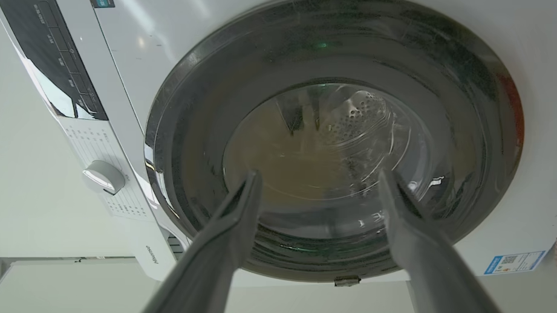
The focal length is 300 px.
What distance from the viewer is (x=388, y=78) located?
1.052 feet

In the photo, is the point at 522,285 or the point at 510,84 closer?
the point at 510,84

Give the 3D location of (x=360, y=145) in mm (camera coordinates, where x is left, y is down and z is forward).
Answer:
(-131, -18, 465)

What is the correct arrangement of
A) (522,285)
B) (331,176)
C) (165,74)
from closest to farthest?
1. (165,74)
2. (331,176)
3. (522,285)

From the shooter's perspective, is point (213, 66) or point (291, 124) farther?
point (291, 124)

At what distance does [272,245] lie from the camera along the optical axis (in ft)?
1.719

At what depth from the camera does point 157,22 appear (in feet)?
1.101

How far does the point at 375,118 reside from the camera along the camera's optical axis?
0.432m

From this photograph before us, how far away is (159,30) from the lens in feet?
1.118

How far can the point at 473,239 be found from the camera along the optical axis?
52.2cm

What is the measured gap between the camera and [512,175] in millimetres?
370

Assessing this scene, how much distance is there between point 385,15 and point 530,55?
0.686ft

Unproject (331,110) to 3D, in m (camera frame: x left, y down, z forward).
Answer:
(-0.077, -0.068, 0.427)

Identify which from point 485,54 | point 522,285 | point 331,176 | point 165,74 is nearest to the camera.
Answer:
point 485,54

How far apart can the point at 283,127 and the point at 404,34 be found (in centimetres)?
21.2

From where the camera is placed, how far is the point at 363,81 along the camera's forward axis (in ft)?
1.087

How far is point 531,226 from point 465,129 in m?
0.332

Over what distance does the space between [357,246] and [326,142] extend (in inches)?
8.24

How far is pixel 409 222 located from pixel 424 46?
0.845 feet

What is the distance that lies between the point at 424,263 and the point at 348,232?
480 mm

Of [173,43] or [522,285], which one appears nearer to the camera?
[173,43]

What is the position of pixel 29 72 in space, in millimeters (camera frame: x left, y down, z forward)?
(321, -108, 415)

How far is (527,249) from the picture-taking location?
54.3 centimetres
